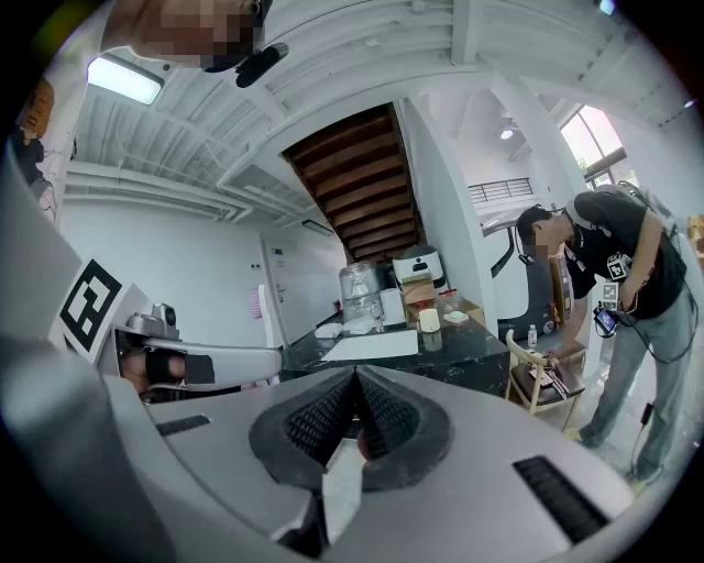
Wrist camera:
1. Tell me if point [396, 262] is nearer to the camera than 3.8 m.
Yes
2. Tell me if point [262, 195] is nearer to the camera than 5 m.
Yes
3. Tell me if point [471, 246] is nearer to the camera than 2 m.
Yes
